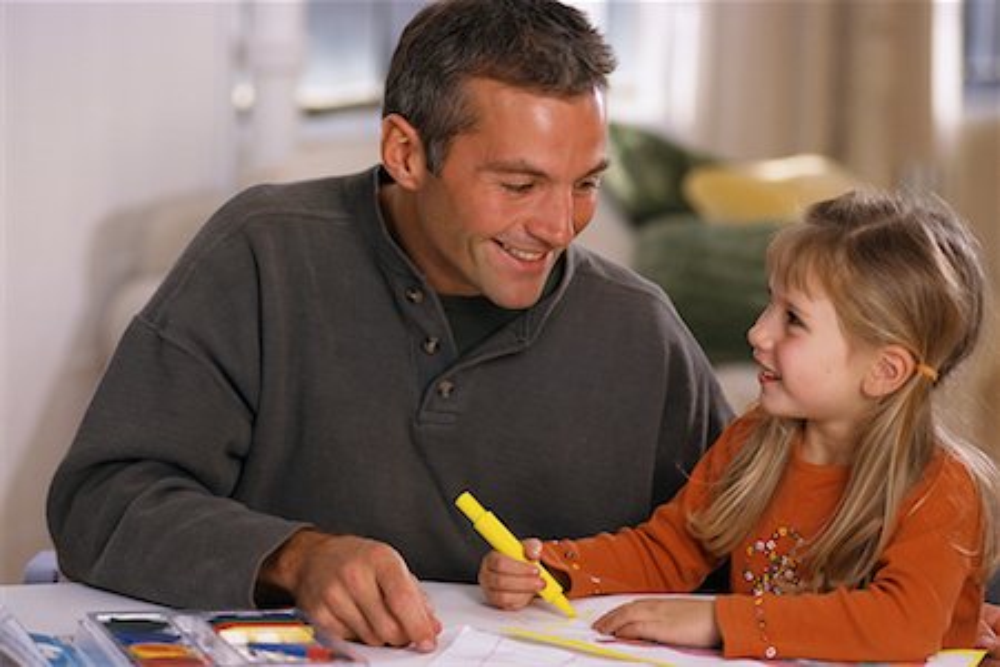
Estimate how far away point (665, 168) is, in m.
7.202
